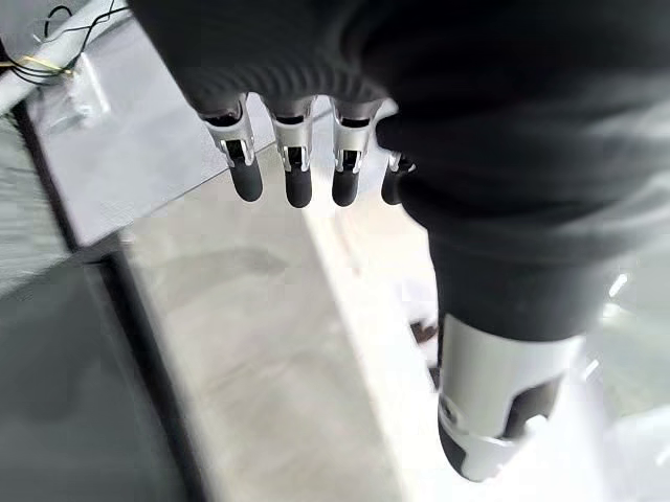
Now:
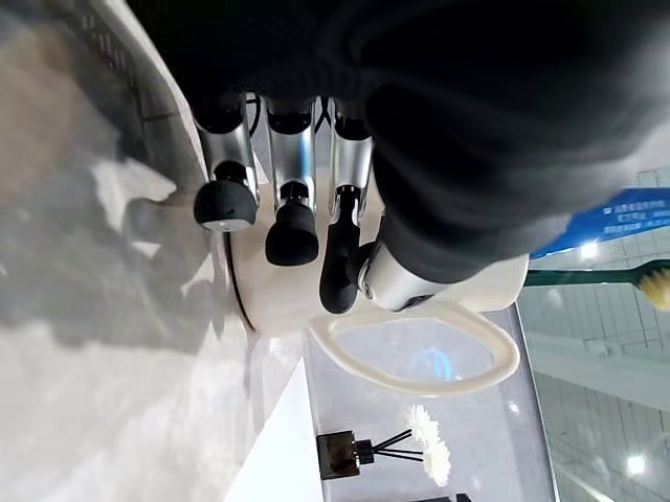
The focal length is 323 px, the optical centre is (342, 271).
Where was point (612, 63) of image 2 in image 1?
on the gripper
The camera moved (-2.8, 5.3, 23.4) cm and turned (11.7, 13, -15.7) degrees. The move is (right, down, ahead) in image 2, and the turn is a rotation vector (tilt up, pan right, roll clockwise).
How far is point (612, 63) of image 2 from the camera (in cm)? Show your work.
Match in image 1: it moves with the camera, so can't triangulate
Estimated depth ≈ 3.7 cm
